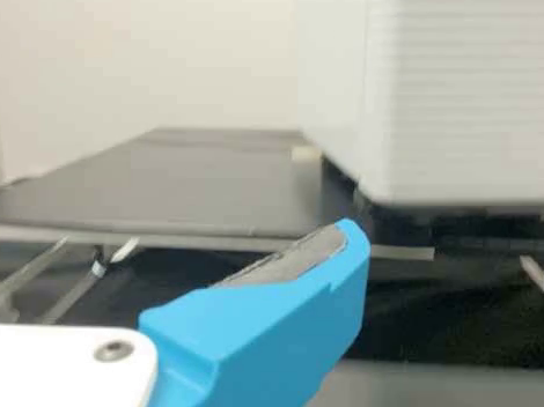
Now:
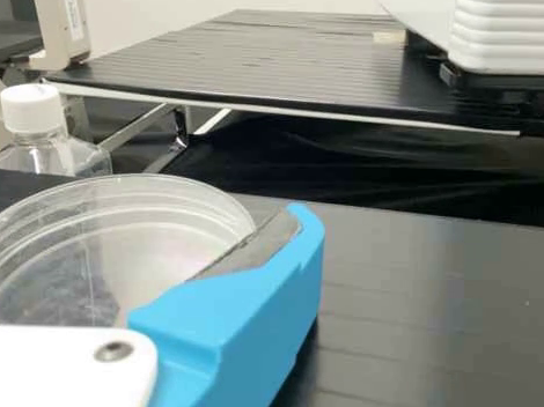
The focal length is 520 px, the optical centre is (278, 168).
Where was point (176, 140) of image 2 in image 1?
[93, 267]
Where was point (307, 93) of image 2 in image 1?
[226, 219]
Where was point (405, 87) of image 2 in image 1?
[325, 207]
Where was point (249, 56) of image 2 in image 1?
[167, 179]
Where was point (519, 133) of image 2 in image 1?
[433, 251]
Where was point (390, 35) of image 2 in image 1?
[308, 151]
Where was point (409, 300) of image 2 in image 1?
out of view
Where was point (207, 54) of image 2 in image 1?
[123, 180]
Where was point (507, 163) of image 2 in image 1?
[428, 268]
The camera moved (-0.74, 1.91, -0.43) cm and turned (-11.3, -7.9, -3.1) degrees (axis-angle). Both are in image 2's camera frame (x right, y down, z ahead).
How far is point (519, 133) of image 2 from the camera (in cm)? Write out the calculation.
Same point in image 1: (433, 251)
Lens distortion: small
With the camera's turn undone = (433, 251) rotated by (11.3, 7.9, 3.1) degrees = (510, 160)
Disparity in y = 160 - 133 = 27 px
Pixels from centre = 160 - 168 = -8 px
Depth = (focal length * move down - pixels from centre * move ahead) / disparity = (520 * 1.91 - (-8) * (-0.43)) / 27 = (993.2 - 3.44) / 27 = 989.76 / 27 = 36.7 cm
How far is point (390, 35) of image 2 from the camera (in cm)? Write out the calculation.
Same point in image 1: (308, 151)
Lens distortion: small
With the camera's turn undone = (308, 151) rotated by (11.3, 7.9, 3.1) degrees = (387, 49)
Disparity in y = 49 - 35 = 14 px
Pixels from centre = 49 - 168 = -119 px
Depth = (focal length * move down - pixels from centre * move ahead) / disparity = (520 * 1.91 - (-119) * (-0.43)) / 14 = (993.2 - 51.17) / 14 = 942.03 / 14 = 67.3 cm
